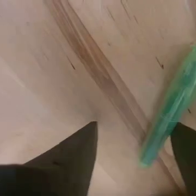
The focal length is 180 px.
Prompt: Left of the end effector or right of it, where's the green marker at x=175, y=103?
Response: The side of the gripper that the green marker at x=175, y=103 is on is the right.

